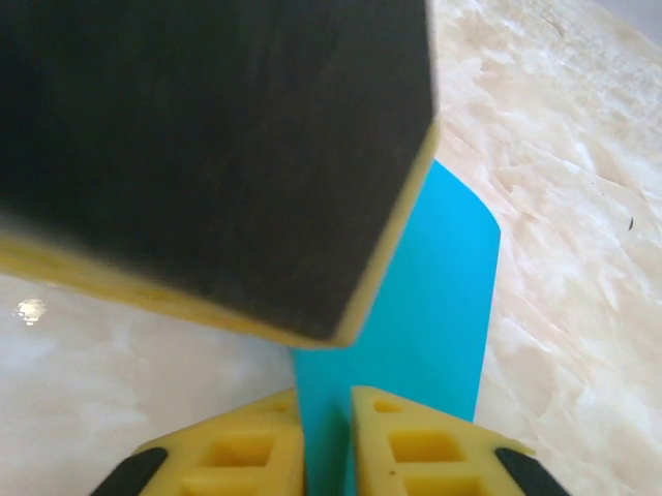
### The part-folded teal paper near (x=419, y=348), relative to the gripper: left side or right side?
right

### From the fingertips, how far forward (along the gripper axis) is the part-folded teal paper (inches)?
1.4

